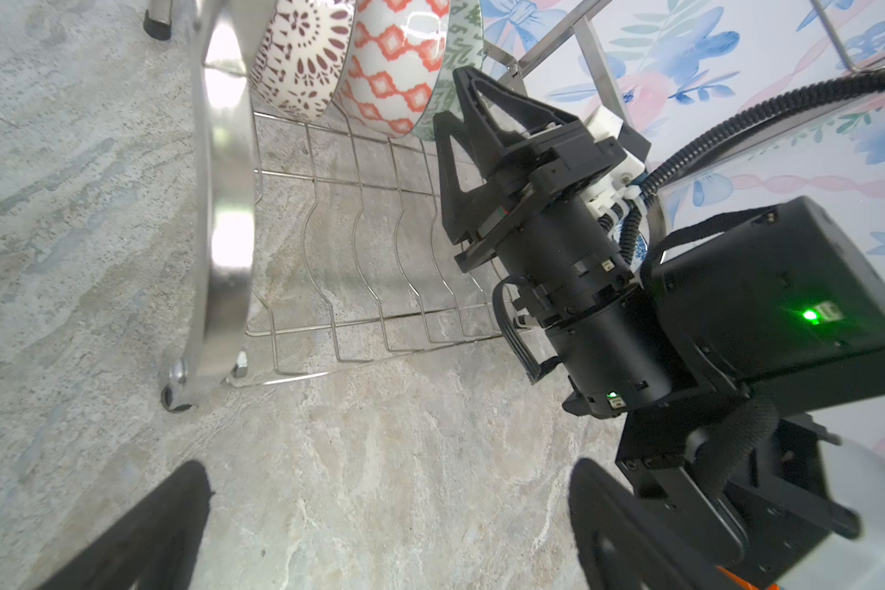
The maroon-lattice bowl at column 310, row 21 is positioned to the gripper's left.
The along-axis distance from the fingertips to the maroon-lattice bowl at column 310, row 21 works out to 13.4 centimetres.
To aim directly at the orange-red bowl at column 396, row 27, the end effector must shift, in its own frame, up.
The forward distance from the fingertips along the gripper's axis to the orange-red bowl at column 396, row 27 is 15.3 centimetres.
